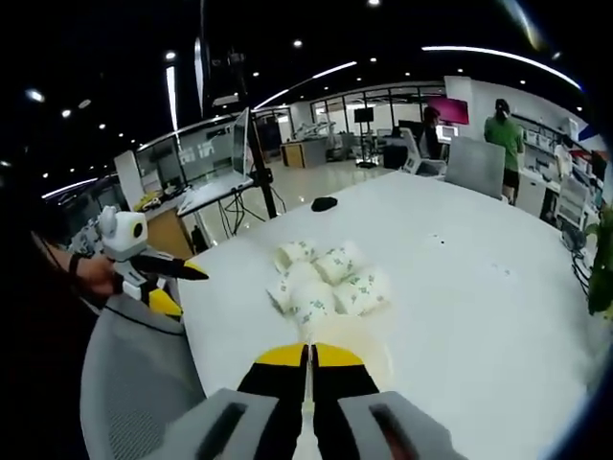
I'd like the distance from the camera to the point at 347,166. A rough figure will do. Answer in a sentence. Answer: The camera is separated from the point at 347,166 by 174 inches.
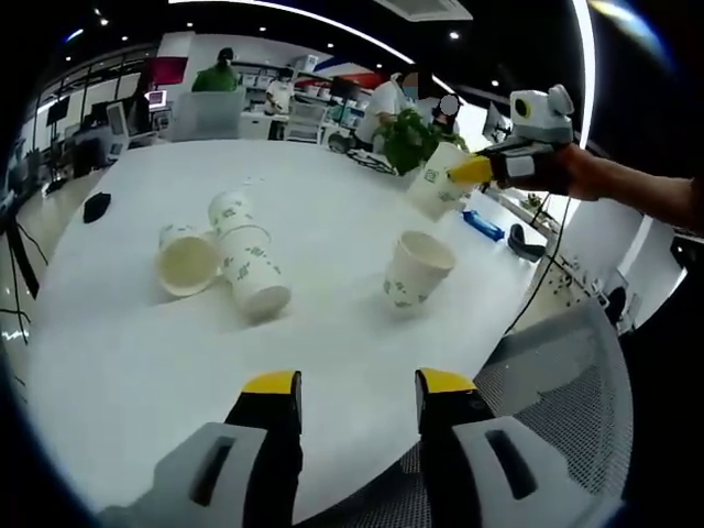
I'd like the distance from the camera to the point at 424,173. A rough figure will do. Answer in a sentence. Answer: The camera is separated from the point at 424,173 by 10 inches.
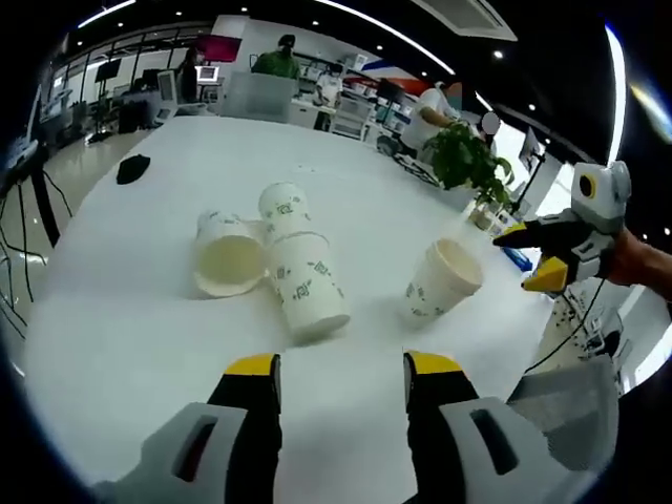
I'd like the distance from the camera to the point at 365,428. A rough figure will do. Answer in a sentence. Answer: The camera is separated from the point at 365,428 by 6 inches.
